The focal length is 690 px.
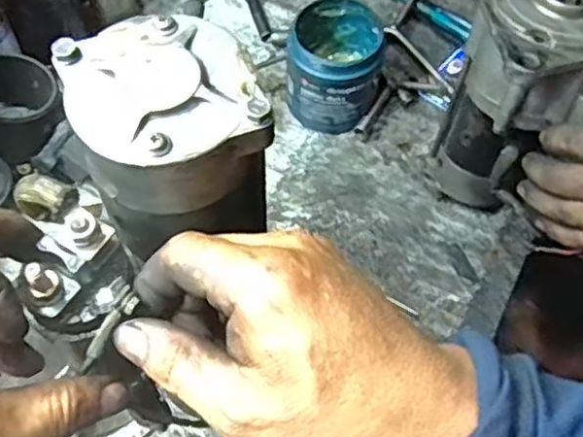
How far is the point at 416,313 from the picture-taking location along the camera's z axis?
619 millimetres

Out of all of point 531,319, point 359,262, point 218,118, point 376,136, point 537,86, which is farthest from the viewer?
point 531,319

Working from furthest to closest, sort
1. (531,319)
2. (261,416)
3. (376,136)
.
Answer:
(531,319)
(376,136)
(261,416)

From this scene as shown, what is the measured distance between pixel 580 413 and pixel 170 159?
190mm

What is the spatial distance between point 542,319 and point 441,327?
1.007m

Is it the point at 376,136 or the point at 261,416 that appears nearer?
the point at 261,416

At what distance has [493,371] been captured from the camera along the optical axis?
0.903 feet

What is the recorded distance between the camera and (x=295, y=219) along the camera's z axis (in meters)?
0.667

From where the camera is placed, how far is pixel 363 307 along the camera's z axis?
26.6 cm

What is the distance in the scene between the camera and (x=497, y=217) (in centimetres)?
66.9

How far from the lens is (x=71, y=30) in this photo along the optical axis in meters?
0.702

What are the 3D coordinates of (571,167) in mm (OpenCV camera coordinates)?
(196, -36, 496)

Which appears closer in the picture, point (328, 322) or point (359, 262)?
point (328, 322)

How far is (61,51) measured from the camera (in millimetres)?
288

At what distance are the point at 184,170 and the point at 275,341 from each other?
7.9 cm

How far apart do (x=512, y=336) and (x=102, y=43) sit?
1.401 meters

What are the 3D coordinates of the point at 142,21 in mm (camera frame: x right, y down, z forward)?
(-66, -87, 304)

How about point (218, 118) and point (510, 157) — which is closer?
point (218, 118)

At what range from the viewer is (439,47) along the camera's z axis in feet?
2.544

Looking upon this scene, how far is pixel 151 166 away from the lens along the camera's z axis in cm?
26.9

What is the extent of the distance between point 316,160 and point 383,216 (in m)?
0.090

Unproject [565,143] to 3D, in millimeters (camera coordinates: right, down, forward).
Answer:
(189, -52, 488)

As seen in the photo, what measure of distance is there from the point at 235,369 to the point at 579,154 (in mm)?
330
